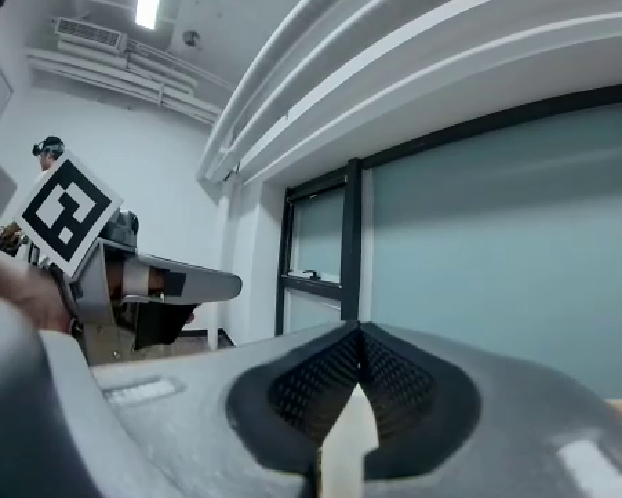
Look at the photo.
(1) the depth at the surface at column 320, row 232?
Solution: 1.69 meters from the camera.
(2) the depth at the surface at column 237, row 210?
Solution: Estimated at 2.50 meters.
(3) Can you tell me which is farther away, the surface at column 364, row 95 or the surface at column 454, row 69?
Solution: It's the surface at column 364, row 95.
